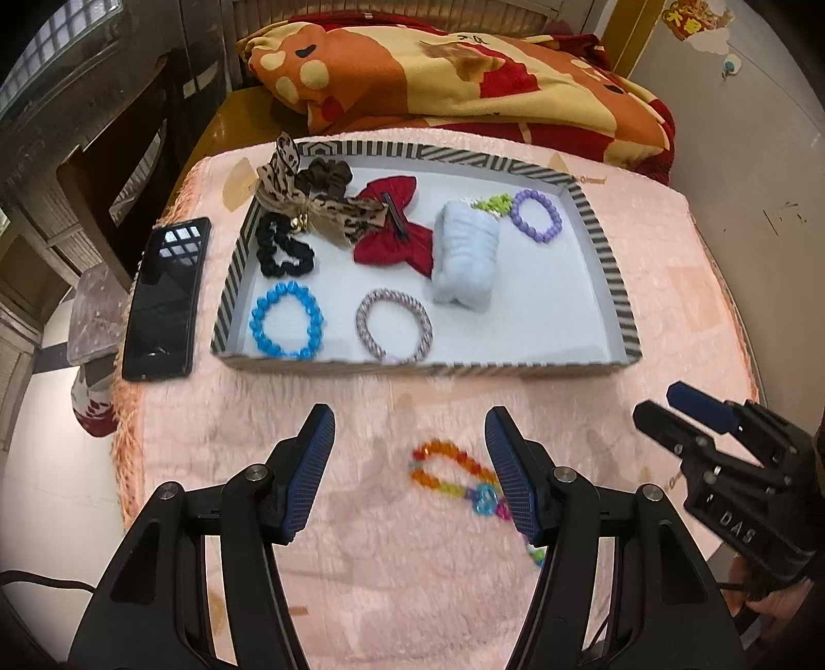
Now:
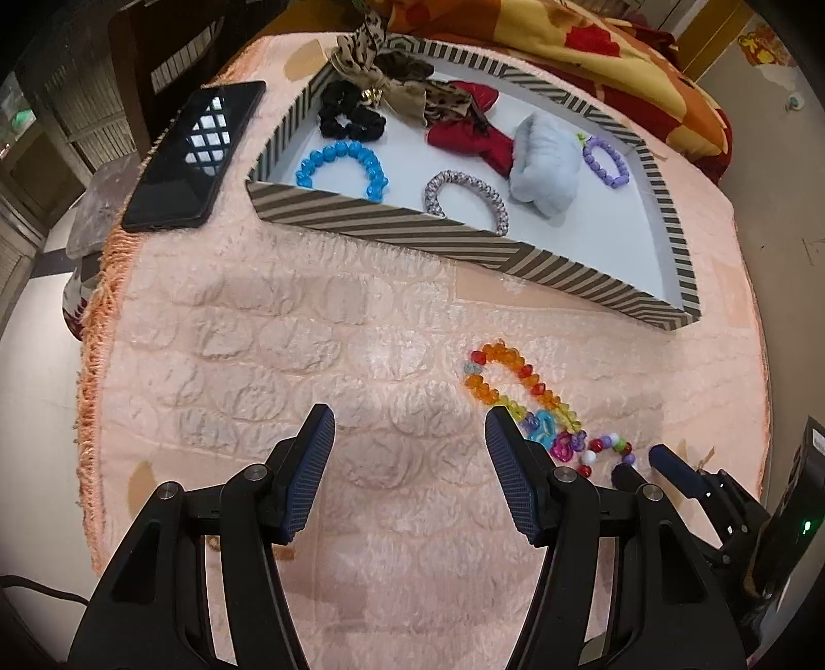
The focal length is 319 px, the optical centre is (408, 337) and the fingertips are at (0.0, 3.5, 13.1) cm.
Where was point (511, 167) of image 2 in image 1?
[432, 269]
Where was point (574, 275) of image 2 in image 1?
[494, 369]
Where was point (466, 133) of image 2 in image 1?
[387, 244]
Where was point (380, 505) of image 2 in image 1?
[362, 570]
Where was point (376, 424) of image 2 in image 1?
[348, 516]
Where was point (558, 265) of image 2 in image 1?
[475, 368]
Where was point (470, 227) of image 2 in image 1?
[394, 359]
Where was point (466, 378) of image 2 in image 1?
[411, 473]
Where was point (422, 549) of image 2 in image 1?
[400, 597]
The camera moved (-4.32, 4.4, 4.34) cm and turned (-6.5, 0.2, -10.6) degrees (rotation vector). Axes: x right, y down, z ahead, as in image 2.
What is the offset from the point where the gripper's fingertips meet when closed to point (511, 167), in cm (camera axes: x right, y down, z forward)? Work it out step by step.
In image 1: (432, 269)
Lens distortion: too large to triangulate
Estimated depth ≈ 19.7 cm
Right of the camera ≈ 7.4 cm
Down from the camera ≈ -12.2 cm
Offset = (right, down, depth) - fingertips = (7.4, -12.2, 19.7) - (0.0, 3.5, 13.1) = (7.4, -15.7, 6.6) cm
Would the fingertips close on that exact spot? no
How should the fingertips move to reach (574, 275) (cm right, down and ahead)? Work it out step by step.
In image 1: (494, 369)
Lens distortion: too large to triangulate
Estimated depth ≈ 16.3 cm
Right of the camera ≈ 9.6 cm
Down from the camera ≈ -3.5 cm
Offset = (right, down, depth) - fingertips = (9.6, -3.5, 16.3) - (0.0, 3.5, 13.1) = (9.6, -7.0, 3.2) cm
Would the fingertips close on that exact spot? no
